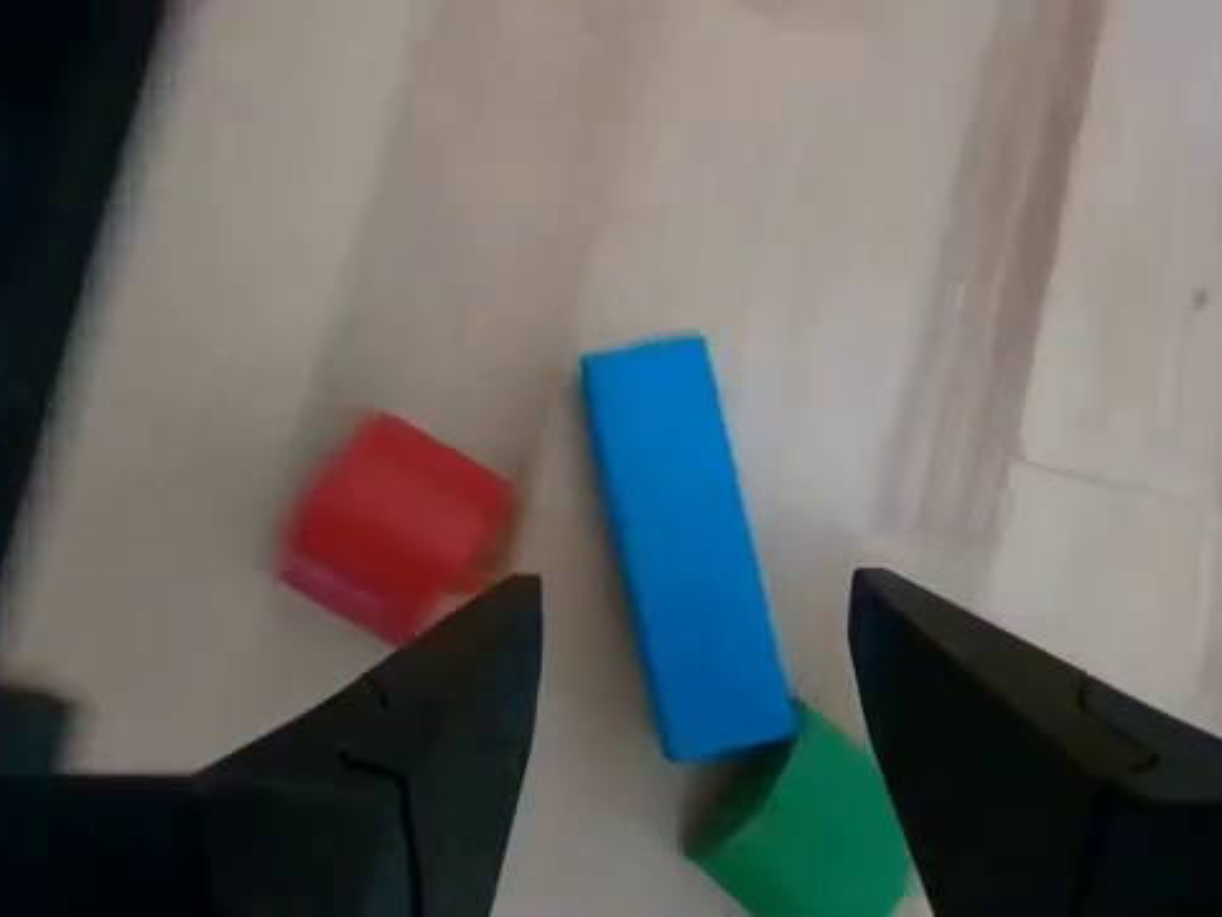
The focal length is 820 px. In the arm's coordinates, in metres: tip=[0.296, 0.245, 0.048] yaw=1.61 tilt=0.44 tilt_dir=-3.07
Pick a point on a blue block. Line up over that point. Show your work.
Blue block: pixel (716, 686)
Spot straight below the gripper: (685, 586)
Gap right in the picture ≈ 0.005 m
Gap up in the picture ≈ -0.018 m
Picture right, in the arm's axes = (cos(yaw), sin(yaw)) = (cos(1.61), sin(1.61)) = (-0.039, 0.999)
Picture up, in the arm's axes = (-sin(yaw), cos(yaw)) = (-0.999, -0.039)
Move = gap right × picture right + gap up × picture up = 0.005 × (-0.039, 0.999) + (-0.018) × (-0.999, -0.039) = (0.018, 0.006) m
Target = tip + move = (0.296, 0.245) + (0.018, 0.006) = (0.314, 0.251) m
Distance to move = √(0.018² + 0.006²) = 0.019 m
Lined up before the move (within 0.02 m)? 0.019 < 0.02, so yes
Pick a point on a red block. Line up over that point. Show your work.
Red block: pixel (400, 518)
Spot straight below the gripper: (685, 586)
Gap right in the picture ≈ -0.048 m
Gap up in the picture ≈ 0.011 m
Picture right, in the arm's axes = (cos(yaw), sin(yaw)) = (cos(1.61), sin(1.61)) = (-0.039, 0.999)
Picture up, in the arm's axes = (-sin(yaw), cos(yaw)) = (-0.999, -0.039)
Move = gap right × picture right + gap up × picture up = -0.048 × (-0.039, 0.999) + 0.011 × (-0.999, -0.039) = (-0.009, -0.048) m
Target = tip + move = (0.296, 0.245) + (-0.009, -0.048) = (0.287, 0.197) m
Distance to move = √((-0.009)² + (-0.048)²) = 0.049 m
Lined up before the move (within 0.02 m)? 0.049 ≥ 0.02, so no
